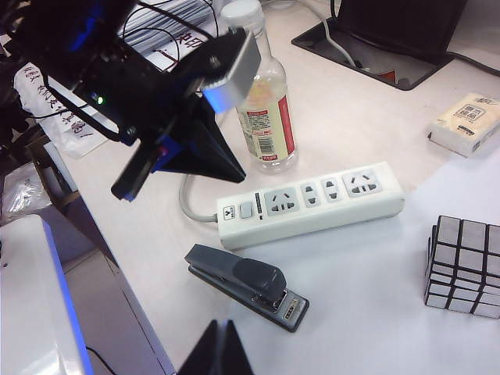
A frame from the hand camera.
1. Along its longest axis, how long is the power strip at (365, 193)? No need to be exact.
20 centimeters
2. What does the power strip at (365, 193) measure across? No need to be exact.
6 centimeters
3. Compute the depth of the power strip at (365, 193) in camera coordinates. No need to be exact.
37 centimeters
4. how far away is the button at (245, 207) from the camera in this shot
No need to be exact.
39 centimeters
